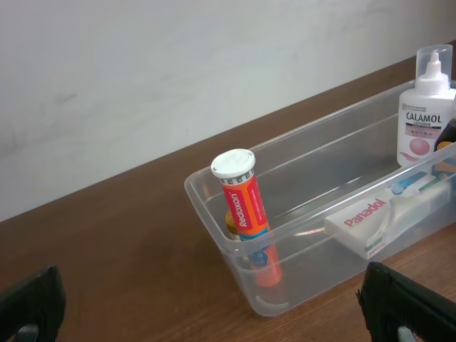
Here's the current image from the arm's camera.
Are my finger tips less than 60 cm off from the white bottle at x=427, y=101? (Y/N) Y
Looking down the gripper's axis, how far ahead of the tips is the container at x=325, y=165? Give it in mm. 259 mm
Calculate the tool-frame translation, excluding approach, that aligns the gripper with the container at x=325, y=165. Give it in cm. right: 12.9 cm, down: 8.1 cm
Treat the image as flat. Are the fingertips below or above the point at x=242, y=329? above
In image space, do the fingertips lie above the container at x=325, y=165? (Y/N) N
